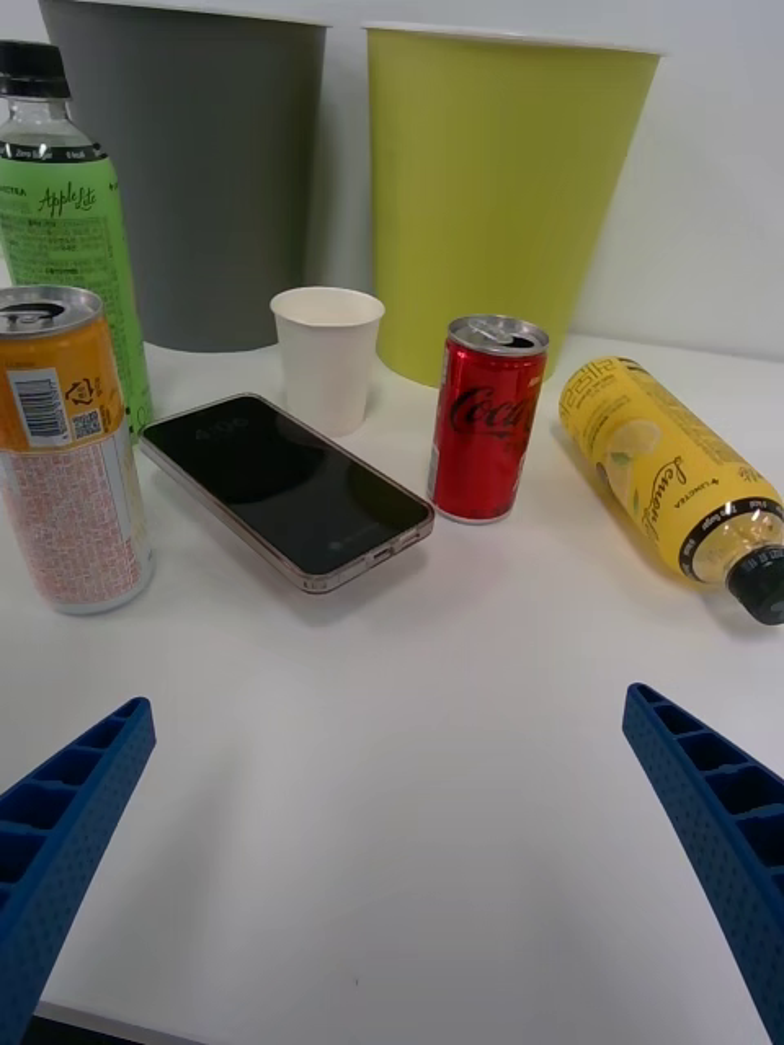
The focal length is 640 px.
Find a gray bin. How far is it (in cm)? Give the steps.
Location: (190, 172)
Edges: (155, 345), (183, 12)
Span in the image = sqrt((183 - 155)^2 + (345 - 12)^2) = 334 px
Physical span ≈ 22.9 cm
Depth = focal length * physical span / span in the image = 640 * 22.9 / 334 = 43.9 cm
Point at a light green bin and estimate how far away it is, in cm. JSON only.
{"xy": [497, 196], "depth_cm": 41.2}
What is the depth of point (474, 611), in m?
0.310
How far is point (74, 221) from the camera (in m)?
0.320
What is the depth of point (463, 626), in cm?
30.2
